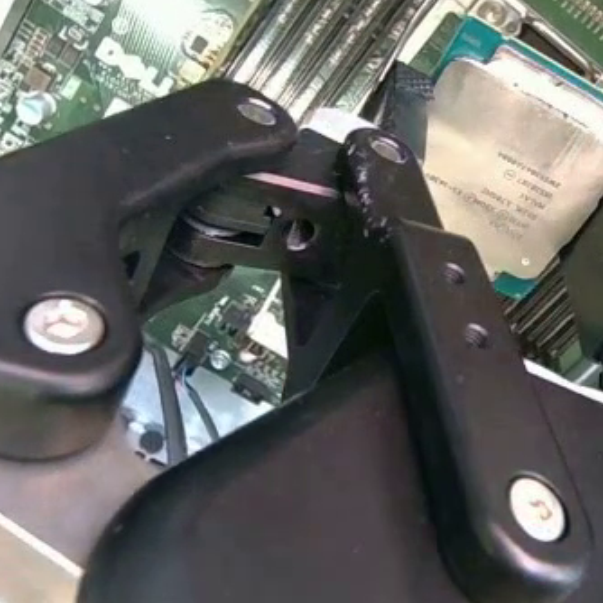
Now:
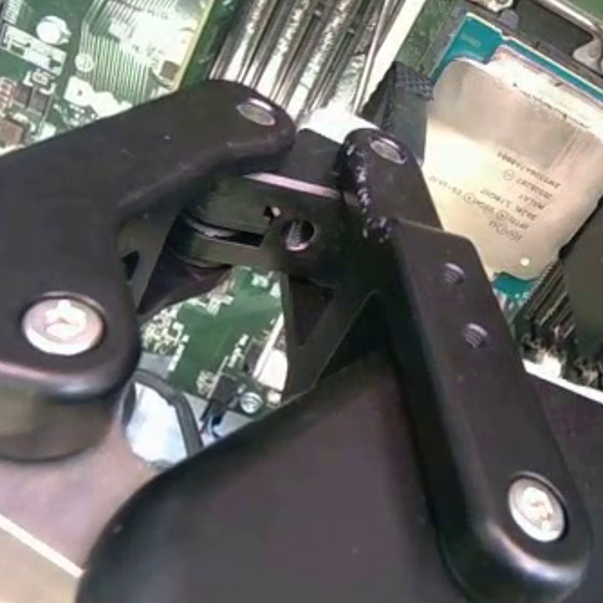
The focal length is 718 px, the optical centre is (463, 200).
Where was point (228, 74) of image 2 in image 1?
[249, 59]
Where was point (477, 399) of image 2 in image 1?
on the gripper
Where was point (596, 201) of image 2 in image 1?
moved
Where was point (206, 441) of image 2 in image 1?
[178, 390]
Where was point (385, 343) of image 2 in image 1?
on the gripper
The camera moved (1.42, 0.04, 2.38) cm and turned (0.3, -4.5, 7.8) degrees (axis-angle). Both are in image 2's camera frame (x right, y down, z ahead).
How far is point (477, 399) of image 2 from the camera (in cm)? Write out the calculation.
Same point in image 1: it moves with the camera, so can't triangulate
Depth ≈ 7.1 cm
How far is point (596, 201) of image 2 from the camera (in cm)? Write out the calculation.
Same point in image 1: it moved, so can't triangulate
Depth ≈ 15.4 cm
